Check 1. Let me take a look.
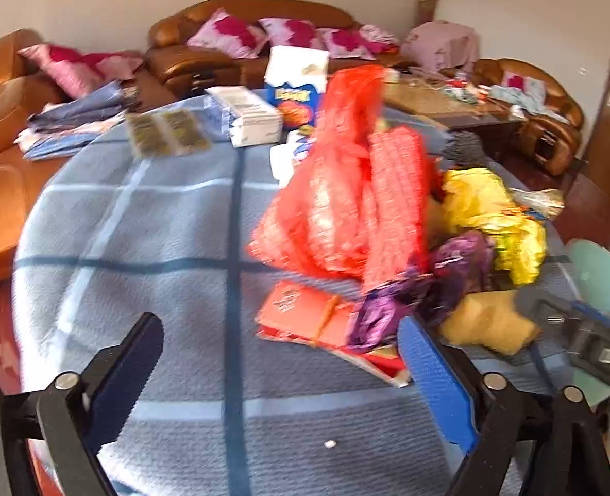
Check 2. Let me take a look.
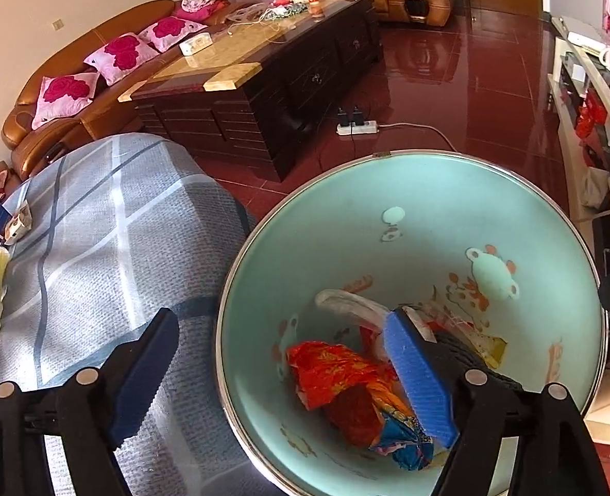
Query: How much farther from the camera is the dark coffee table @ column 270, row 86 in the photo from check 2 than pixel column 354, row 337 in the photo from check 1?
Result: 82.0 centimeters
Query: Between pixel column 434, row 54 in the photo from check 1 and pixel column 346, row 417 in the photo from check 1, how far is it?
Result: ~374.3 centimeters
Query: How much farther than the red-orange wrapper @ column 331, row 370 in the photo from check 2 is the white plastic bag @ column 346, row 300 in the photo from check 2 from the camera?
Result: ~3.6 centimeters
